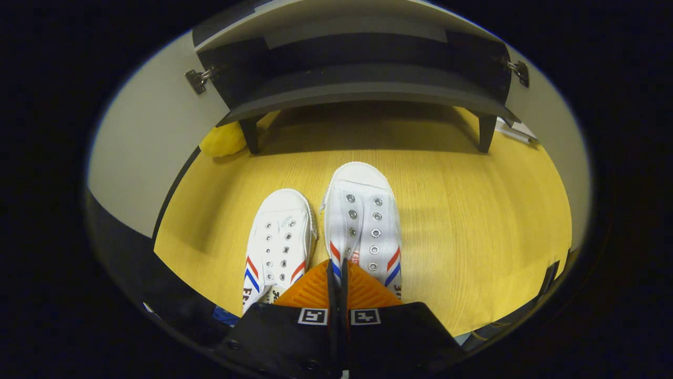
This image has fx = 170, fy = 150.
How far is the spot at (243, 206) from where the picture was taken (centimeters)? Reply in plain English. The z-distance from the camera to the spot at (243, 206) is 24.5 centimetres.
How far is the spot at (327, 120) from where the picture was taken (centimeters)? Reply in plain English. The z-distance from the camera to the spot at (327, 120) is 32.8 centimetres.
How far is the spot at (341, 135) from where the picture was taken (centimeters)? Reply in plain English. The z-distance from the camera to the spot at (341, 135) is 29.4 centimetres.
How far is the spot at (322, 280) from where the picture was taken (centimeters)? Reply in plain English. The z-distance from the camera to the spot at (322, 280) is 10.6 centimetres.
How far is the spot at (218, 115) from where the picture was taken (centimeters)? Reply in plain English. The z-distance from the camera to the spot at (218, 115) is 18.5 centimetres.
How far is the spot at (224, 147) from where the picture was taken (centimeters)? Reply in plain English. The z-distance from the camera to the spot at (224, 147) is 27.9 centimetres.
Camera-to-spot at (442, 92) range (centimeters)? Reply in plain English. The camera is separated from the spot at (442, 92) by 15.0 centimetres.
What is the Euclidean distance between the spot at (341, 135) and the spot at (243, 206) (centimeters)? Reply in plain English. Measured point to point, the spot at (341, 135) and the spot at (243, 206) are 22.6 centimetres apart.
